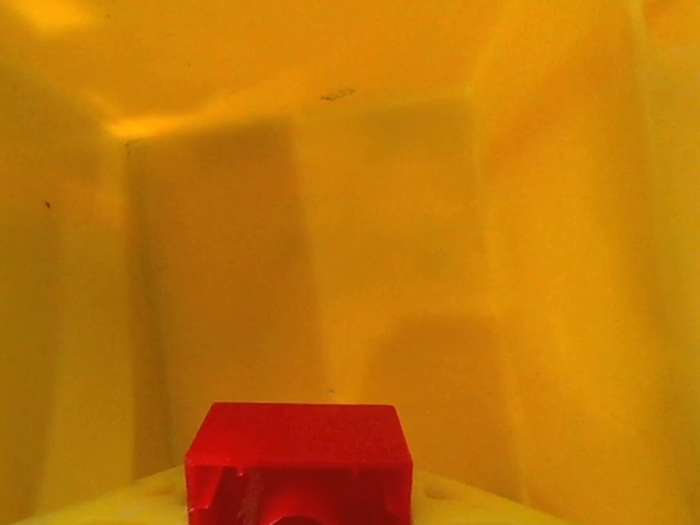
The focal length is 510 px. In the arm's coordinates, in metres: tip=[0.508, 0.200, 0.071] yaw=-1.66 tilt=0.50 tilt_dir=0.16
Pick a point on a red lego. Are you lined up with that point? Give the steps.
Red lego: pixel (300, 485)
Spot straight below the gripper: (301, 491)
Error right in the picture ≈ 0.003 m
Error up in the picture ≈ 0.009 m
Picture right, in the arm's axes = (cos(yaw), sin(yaw)) = (cos(-1.66), sin(-1.66)) = (-0.089, -0.996)
Picture up, in the arm's axes = (-sin(yaw), cos(yaw)) = (0.996, -0.089)
Move = error right * picture right + error up * picture up = 0.003 * (-0.089, -0.996) + 0.009 * (0.996, -0.089) = (0.009, -0.004) m
Target = tip + move = (0.508, 0.200) + (0.009, -0.004) = (0.517, 0.196) m
Distance to move = sqrt(0.009^2 + (-0.004)^2) = 0.010 m
Lined up (within 0.02 m)? 0.010 < 0.02, so yes
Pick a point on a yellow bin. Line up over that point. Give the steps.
Yellow bin: pixel (422, 199)
Spot straight below the gripper: (301, 491)
Error right in the picture ≈ 0.027 m
Error up in the picture ≈ 0.066 m
Picture right, in the arm's axes = (cos(yaw), sin(yaw)) = (cos(-1.66), sin(-1.66)) = (-0.089, -0.996)
Picture up, in the arm's axes = (-sin(yaw), cos(yaw)) = (0.996, -0.089)
Move = error right * picture right + error up * picture up = 0.027 * (-0.089, -0.996) + 0.066 * (0.996, -0.089) = (0.063, -0.033) m
Target = tip + move = (0.508, 0.200) + (0.063, -0.033) = (0.571, 0.167) m
Distance to move = sqrt(0.063^2 + (-0.033)^2) = 0.071 m
Lined up before the move (within 0.02 m)? 0.071 >= 0.02, so no
